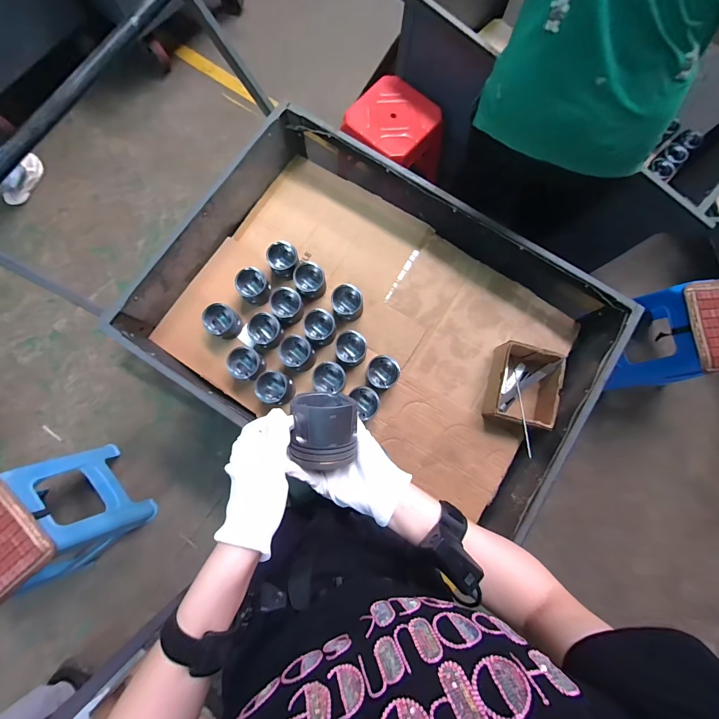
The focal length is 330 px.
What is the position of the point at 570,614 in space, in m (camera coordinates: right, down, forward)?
(0.217, 0.263, 0.342)

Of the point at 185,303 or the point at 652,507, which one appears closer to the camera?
the point at 185,303

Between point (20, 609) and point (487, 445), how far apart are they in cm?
178.4

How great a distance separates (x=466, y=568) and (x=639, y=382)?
4.652ft

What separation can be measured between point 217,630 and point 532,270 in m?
1.386

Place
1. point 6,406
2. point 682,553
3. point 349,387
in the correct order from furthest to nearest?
point 6,406
point 682,553
point 349,387

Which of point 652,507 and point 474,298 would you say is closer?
point 474,298

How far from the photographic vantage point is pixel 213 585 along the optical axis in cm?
28.2

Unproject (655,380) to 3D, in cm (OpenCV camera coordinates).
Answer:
(112.2, 8.1, 125.8)

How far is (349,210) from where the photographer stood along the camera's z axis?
1028 mm

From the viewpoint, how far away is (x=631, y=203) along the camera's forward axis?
105.1cm

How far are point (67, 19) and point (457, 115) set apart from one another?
67.11 inches

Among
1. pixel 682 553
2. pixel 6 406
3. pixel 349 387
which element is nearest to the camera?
pixel 349 387

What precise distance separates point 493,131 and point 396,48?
0.749 meters

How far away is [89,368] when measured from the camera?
56.76 inches

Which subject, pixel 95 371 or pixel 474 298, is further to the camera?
pixel 95 371

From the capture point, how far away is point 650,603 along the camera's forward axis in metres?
1.210

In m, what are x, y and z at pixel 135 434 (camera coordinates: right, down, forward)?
(-0.943, 0.316, 1.397)

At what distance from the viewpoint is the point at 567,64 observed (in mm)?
598

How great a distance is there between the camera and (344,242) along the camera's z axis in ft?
3.372

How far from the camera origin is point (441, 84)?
1.112 meters

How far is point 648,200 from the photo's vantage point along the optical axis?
0.987 m

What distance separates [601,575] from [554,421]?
0.921 meters
